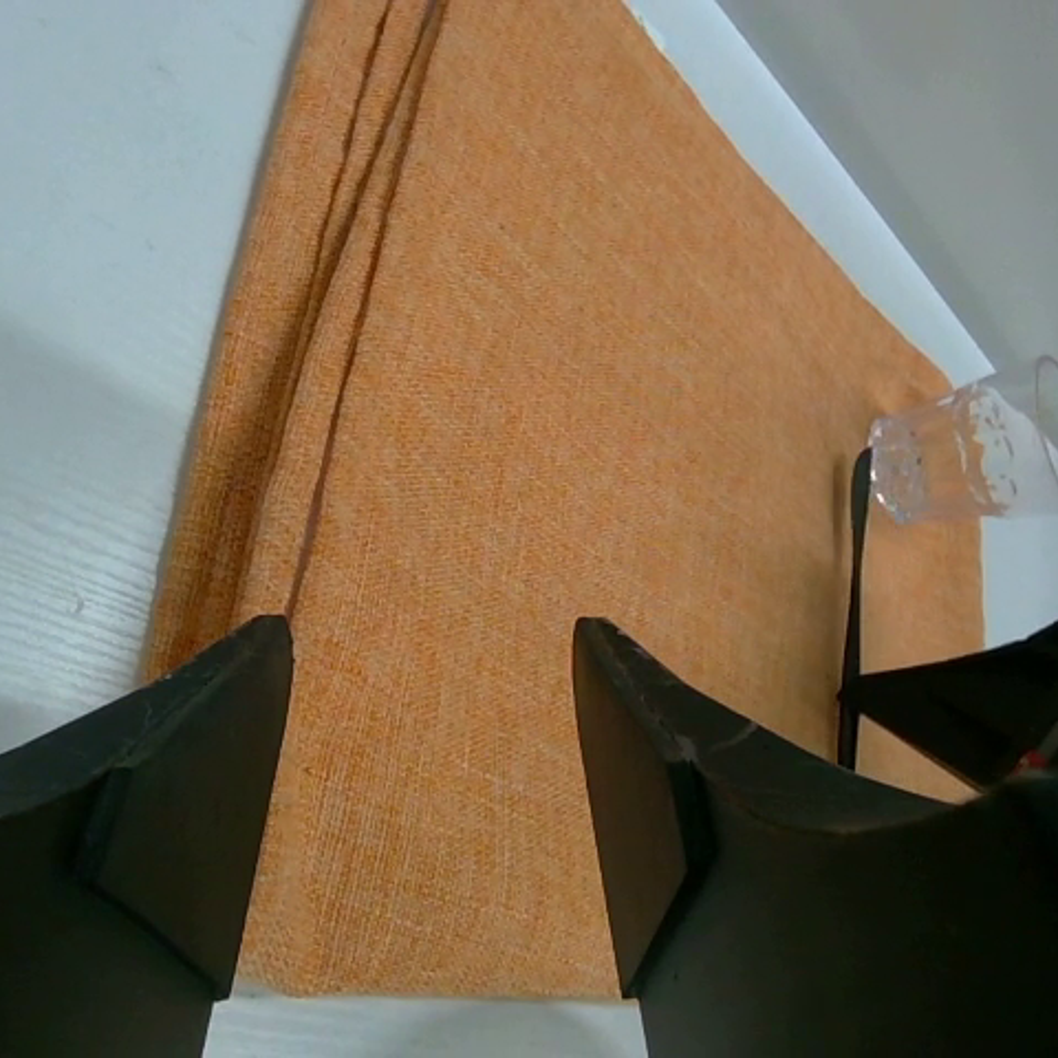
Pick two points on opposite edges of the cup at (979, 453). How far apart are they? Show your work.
Actual size ≈ 7.2 cm
Endpoints: (974, 381), (985, 515)
Size in the image = √((985 − 974)² + (515 − 381)²) = 134 px
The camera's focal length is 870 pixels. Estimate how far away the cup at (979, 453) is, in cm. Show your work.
Depth = focal length × actual size / size in the image = 870 × 7.2 / 134 = 46.7 cm
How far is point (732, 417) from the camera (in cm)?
39.0
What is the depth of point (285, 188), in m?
0.252
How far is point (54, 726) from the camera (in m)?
0.190
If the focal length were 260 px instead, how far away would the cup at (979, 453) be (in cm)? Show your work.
Depth = focal length × actual size / size in the image = 260 × 7.2 / 134 = 14.0 cm
